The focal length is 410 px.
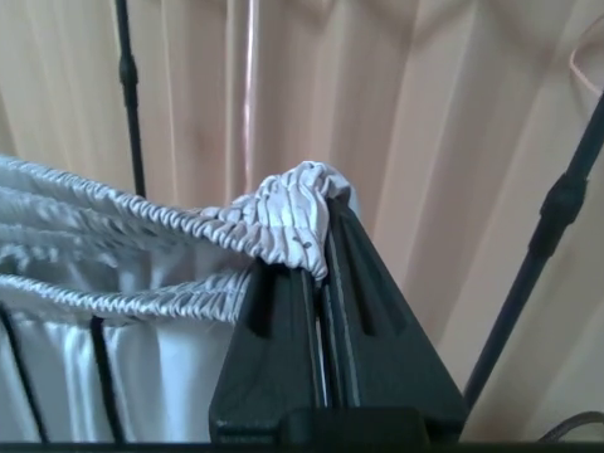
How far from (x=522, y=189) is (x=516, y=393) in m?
0.420

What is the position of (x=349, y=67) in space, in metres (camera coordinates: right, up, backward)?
(0.080, 0.269, -0.693)

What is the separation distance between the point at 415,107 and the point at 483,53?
123 millimetres

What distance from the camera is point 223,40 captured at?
853mm

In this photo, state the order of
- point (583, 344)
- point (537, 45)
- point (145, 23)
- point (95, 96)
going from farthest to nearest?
1. point (95, 96)
2. point (145, 23)
3. point (583, 344)
4. point (537, 45)

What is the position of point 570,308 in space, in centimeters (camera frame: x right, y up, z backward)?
(44.1, -13.5, -68.5)

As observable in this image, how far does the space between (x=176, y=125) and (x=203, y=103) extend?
0.090 metres

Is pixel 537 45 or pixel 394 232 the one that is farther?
pixel 394 232

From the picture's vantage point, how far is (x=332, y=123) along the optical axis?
0.740 meters

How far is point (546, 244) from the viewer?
0.476 metres

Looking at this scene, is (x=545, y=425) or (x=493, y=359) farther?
(x=545, y=425)

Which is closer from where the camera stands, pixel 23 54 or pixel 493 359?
pixel 493 359

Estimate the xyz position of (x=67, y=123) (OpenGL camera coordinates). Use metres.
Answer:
(-0.748, 0.328, -1.261)

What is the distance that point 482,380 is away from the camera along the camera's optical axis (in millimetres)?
613

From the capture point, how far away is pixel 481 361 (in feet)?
1.963

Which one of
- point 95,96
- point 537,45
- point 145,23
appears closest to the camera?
point 537,45

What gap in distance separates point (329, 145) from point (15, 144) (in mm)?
1426

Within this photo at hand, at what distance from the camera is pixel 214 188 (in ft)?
3.404

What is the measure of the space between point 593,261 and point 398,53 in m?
0.440

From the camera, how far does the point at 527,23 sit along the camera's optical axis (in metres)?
0.560

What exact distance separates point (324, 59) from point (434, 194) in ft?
0.988

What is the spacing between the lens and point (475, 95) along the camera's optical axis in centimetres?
61.8

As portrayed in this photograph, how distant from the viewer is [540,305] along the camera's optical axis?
0.703 metres
